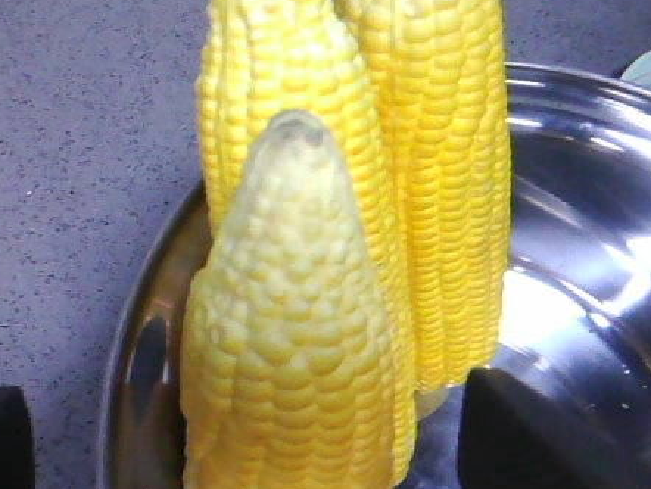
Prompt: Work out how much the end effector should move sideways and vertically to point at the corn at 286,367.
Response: right 0.3 in, up 0.2 in

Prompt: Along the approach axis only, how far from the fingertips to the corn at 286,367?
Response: 0.3 in

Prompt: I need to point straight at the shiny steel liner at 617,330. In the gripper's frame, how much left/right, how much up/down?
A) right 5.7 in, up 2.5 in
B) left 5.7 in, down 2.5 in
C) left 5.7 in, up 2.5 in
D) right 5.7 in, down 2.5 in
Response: D) right 5.7 in, down 2.5 in

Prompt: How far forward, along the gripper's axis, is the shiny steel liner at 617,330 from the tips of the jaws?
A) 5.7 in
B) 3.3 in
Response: A) 5.7 in

